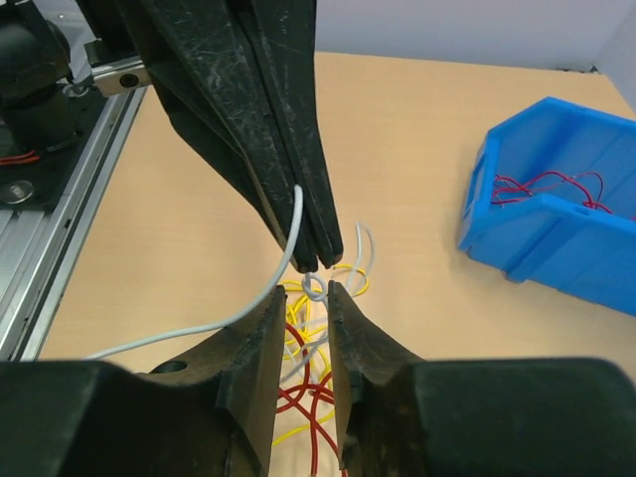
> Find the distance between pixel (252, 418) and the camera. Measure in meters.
Looks like 0.090 m.
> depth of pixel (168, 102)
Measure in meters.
I'd estimate 0.140 m.
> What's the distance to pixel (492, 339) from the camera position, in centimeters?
Somewhere near 35.1 cm.
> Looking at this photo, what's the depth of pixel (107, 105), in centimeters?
I'd estimate 48.0 cm.
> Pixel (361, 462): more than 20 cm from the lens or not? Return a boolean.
false
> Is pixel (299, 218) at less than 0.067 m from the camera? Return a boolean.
false
